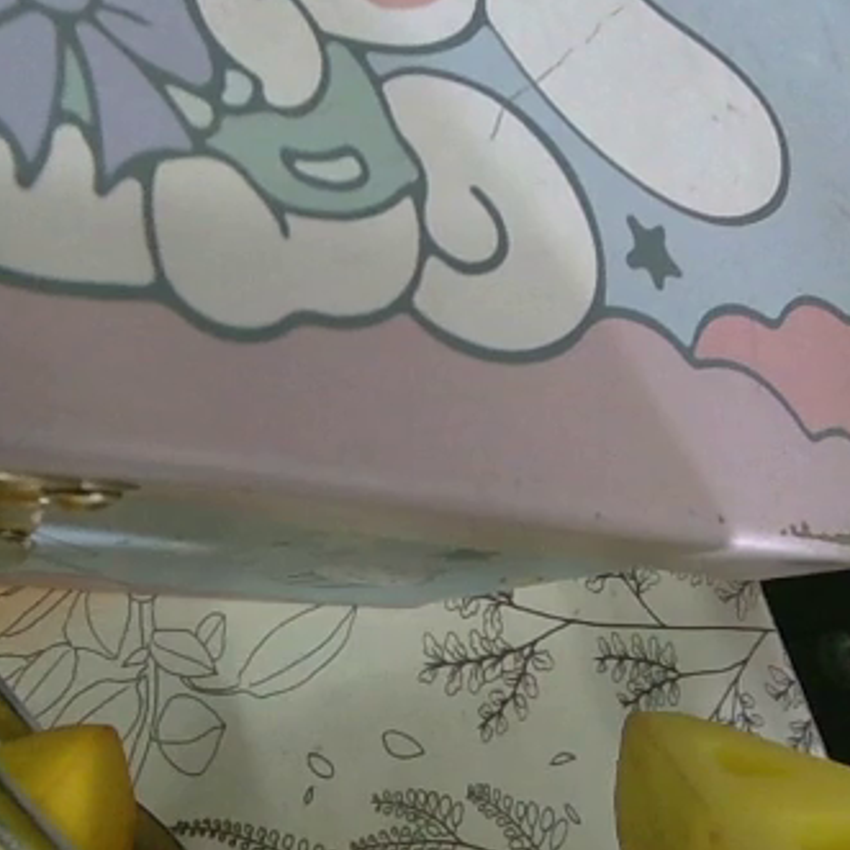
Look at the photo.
What is the fingertip distance to the blue box @ 368,391? No need to be exact.
=> 49 mm.
